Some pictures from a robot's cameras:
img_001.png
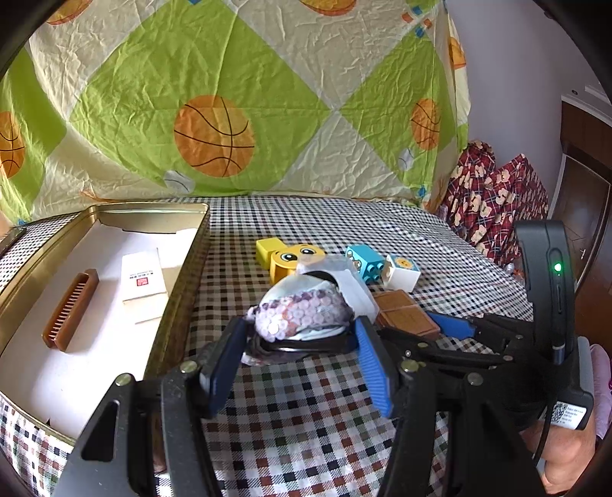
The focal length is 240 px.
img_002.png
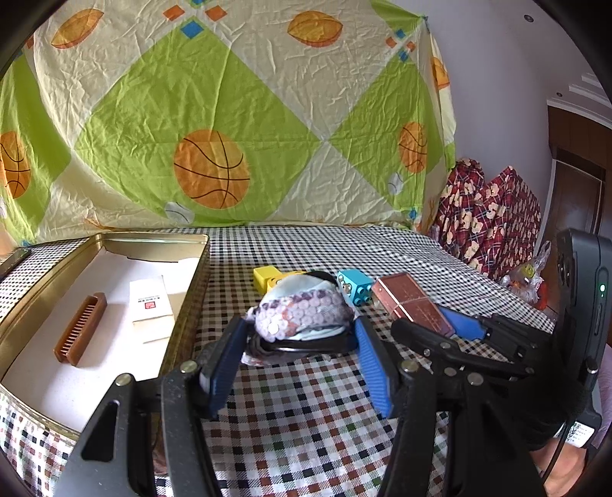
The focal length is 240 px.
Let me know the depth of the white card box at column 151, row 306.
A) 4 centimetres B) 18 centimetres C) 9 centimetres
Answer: B)
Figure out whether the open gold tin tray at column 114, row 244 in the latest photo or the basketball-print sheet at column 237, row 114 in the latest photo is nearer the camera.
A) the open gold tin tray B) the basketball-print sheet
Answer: A)
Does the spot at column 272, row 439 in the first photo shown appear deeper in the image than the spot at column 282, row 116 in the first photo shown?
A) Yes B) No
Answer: B)
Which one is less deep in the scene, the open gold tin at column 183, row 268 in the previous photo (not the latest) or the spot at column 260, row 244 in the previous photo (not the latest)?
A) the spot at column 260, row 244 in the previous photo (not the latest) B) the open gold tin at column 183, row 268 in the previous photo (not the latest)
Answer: B)
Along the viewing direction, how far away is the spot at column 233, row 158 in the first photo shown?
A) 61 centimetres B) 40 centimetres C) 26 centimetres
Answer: B)
